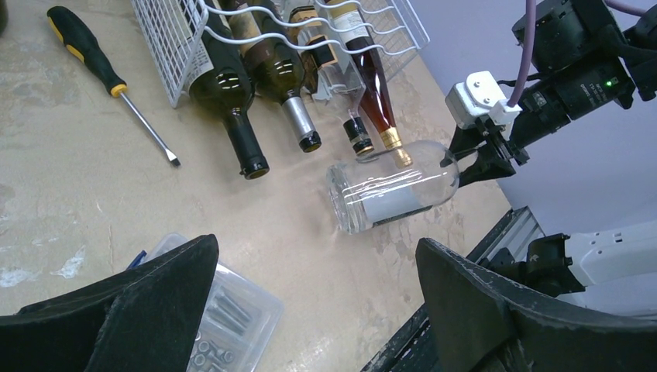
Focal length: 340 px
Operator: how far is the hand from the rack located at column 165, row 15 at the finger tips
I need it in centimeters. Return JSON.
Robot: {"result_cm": 34.8}
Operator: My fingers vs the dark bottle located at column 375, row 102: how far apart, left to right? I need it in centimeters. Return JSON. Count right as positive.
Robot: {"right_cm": 7.7}
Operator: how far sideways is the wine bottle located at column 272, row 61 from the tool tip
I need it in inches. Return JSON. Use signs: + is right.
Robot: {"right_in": -2.8}
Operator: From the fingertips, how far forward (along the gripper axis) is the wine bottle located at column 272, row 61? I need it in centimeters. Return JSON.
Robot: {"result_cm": 32.8}
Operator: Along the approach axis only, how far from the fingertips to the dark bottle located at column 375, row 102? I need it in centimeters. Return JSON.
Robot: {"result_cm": 39.2}
